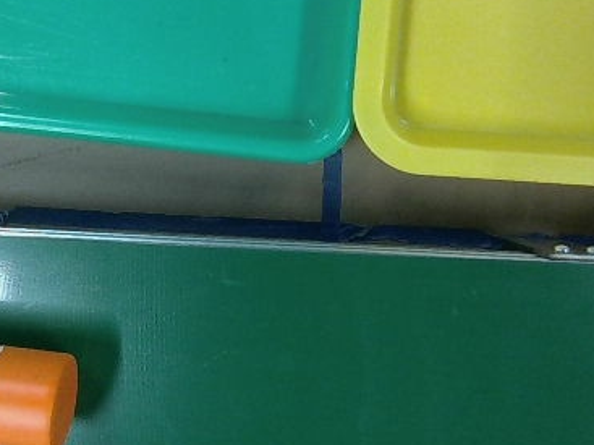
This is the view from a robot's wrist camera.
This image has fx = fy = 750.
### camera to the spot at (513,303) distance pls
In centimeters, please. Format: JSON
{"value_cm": 34.5}

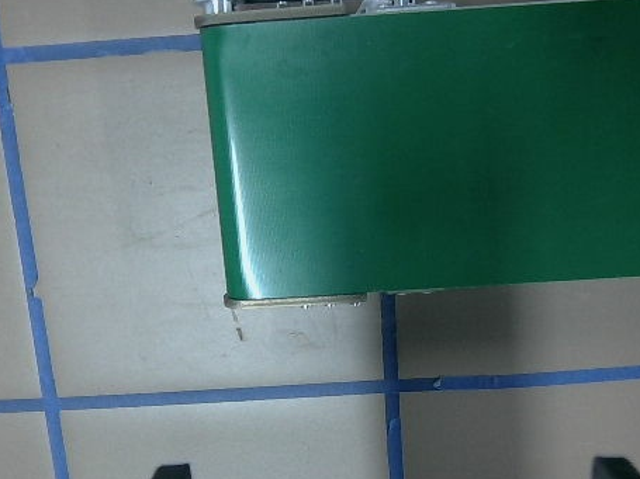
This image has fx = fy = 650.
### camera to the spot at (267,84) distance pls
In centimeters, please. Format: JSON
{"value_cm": 34.5}

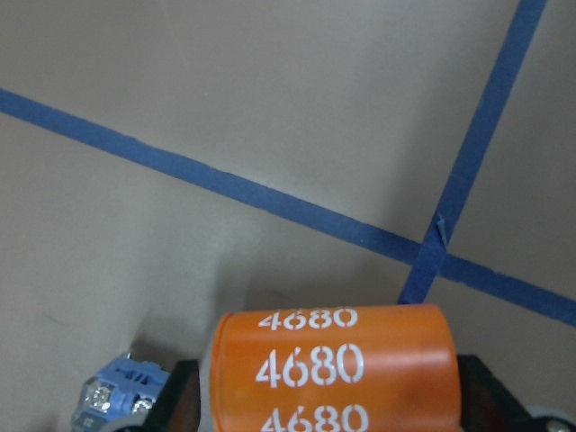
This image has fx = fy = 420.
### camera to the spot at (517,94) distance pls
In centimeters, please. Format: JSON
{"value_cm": 16.6}

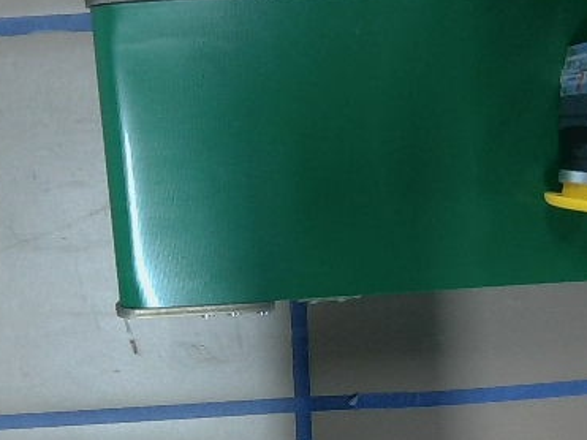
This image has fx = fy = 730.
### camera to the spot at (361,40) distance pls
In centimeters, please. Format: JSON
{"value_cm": 35.3}

